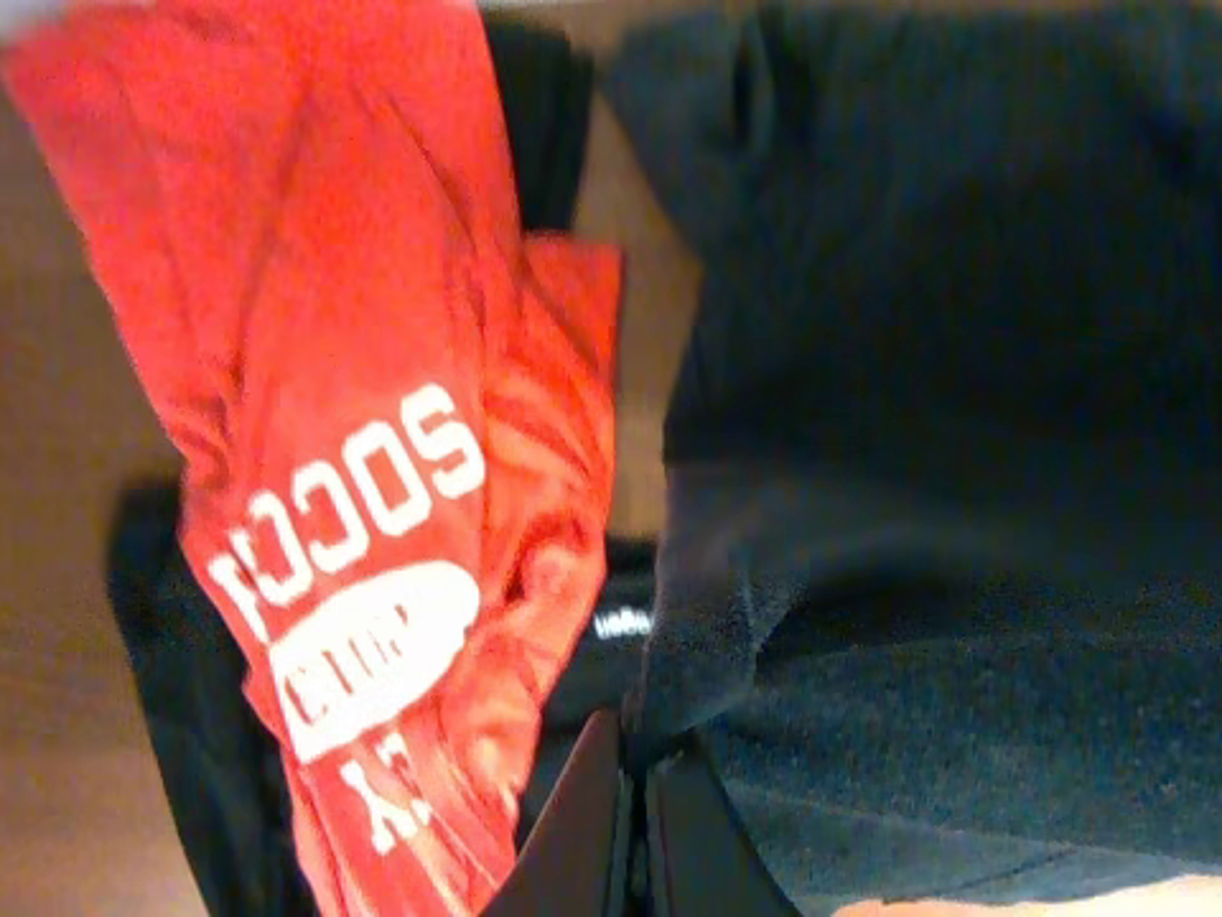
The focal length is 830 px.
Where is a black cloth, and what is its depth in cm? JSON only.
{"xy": [215, 742], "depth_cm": 42.4}
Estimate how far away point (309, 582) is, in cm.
41.3
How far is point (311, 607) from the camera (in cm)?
41.2
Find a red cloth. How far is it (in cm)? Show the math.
Location: (367, 340)
Edge pixels: (184, 495), (614, 330)
Span in pixels = sqrt((614 - 184)^2 + (495 - 330)^2) = 461 px
Actual span ≈ 24.6 cm
Distance from the camera = focal length * actual span / span in pixels = 830 * 24.6 / 461 = 44.3 cm
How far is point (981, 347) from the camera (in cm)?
40.5
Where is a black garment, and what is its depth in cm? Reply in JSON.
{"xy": [1118, 271], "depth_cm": 40.4}
